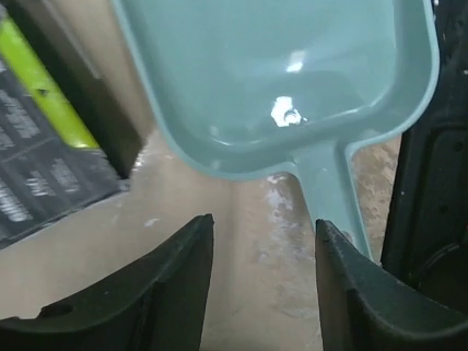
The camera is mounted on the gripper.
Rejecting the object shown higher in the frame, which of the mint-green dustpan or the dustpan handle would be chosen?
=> the dustpan handle
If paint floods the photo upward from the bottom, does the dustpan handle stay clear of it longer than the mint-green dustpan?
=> no
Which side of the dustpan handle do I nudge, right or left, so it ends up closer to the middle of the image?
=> right
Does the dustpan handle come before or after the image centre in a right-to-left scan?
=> before
